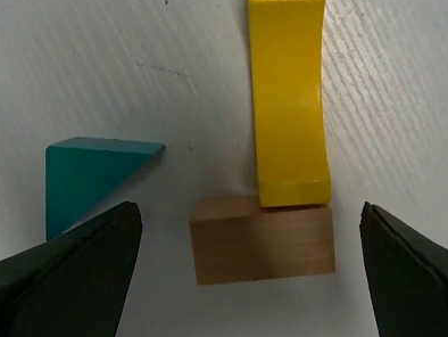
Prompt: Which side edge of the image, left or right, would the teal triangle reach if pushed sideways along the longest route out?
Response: Right.

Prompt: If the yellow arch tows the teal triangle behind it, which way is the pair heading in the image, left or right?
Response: Right.

